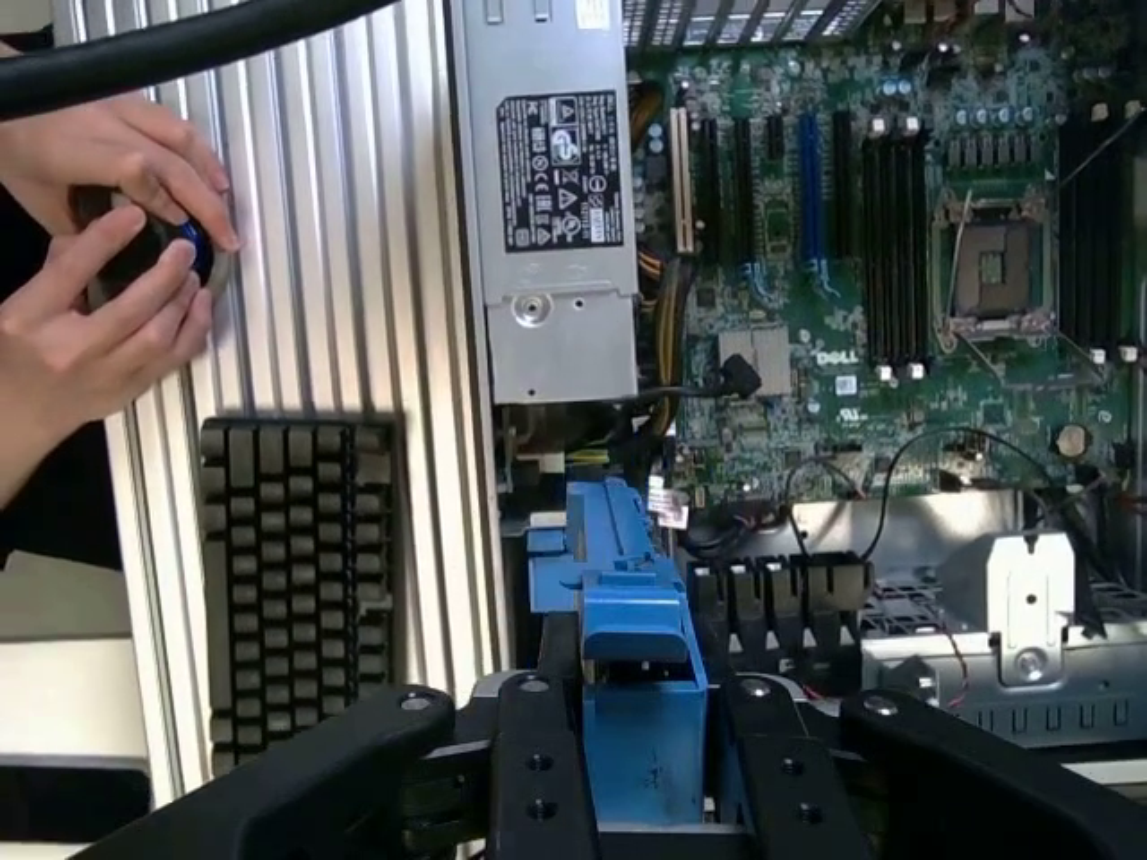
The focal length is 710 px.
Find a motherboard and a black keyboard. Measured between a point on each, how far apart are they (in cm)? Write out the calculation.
Motherboard: pixel (898, 201), depth ≈ 44.1 cm
Black keyboard: pixel (296, 493), depth ≈ 44.6 cm
Difference across the image ≈ 42.3 cm
Depth difference = 44.6 − 44.1 = 0.5 cm
Total distance = √(difference across the image² + depth difference²) = √(42.3² + 0.5²) = 42.3 cm
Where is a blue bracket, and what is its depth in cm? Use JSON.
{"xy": [622, 635], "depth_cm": 11.7}
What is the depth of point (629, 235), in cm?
30.1
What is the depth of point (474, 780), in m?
0.102
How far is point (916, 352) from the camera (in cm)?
44.9
